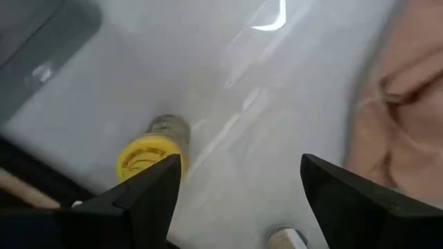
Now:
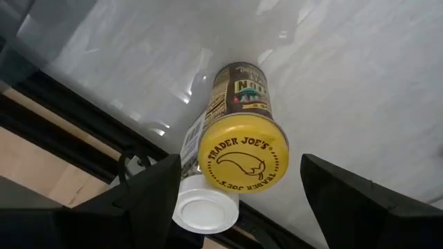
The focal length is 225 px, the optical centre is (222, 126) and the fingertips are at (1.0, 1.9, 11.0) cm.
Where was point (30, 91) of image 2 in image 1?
out of view
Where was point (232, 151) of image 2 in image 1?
[138, 159]
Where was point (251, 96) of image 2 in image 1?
[162, 128]
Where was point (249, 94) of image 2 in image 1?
[161, 127]
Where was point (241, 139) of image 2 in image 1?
[144, 149]
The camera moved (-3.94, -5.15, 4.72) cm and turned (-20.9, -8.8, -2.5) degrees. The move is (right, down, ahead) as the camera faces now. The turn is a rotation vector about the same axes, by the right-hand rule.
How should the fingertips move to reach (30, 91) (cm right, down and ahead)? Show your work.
Match in image 1: out of view, so can't triangulate
Depth by eye ≈ 22.0 cm
Right of the camera ≈ -19.1 cm
Down from the camera ≈ -3.5 cm
From the fingertips = (right, down, depth) - fingertips = (-19.1, -3.5, 22.0) - (1.0, 1.9, 11.0) = (-20.1, -5.4, 11.0) cm
Would closing now pinch that exact spot? no
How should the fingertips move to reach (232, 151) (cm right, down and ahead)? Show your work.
Match in image 1: (138, 159)
Lens distortion: small
Corrected for the turn = (138, 159) rotated by (20.9, 8.8, 2.5) degrees = (175, 73)
Disparity in y = 73 - 151 = -78 px
Pixels from centre = 73 - 126 = -53 px
Depth = (focal length * move down - pixels from centre * move ahead) / disparity = (225 * (-5.15) - (-53) * 4.72) / (-78) = (-1158.75 - (-250.16)) / (-78) = -908.59 / (-78) = 11.6 cm
Right of the camera = (x - centre x) * depth / focal length = (232 - 222) * 11.6 / 225 = 0.5 cm
Down from the camera = (y - centre y) * depth / focal length = (151 - 126) * 11.6 / 225 = 1.3 cm
From the fingertips = (right, down, depth) - fingertips = (0.5, 1.3, 11.6) - (1.0, 1.9, 11.0) = (-0.5, -0.6, 0.6) cm
Would closing now pinch that exact spot? maybe
